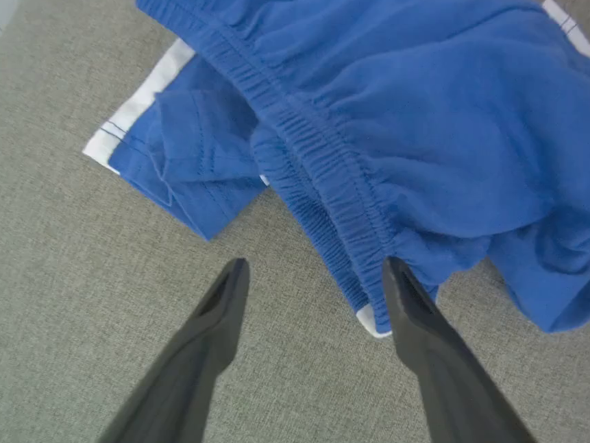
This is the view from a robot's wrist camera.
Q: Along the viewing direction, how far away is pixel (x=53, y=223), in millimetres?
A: 200 millimetres
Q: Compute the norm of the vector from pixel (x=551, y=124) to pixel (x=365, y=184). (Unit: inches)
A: 2.6 inches
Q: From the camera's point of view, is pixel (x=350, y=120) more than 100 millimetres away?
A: yes
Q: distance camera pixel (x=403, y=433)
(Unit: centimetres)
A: 15.0 centimetres
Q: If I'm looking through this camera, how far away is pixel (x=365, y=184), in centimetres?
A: 11.4 centimetres
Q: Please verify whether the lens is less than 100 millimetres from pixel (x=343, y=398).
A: no
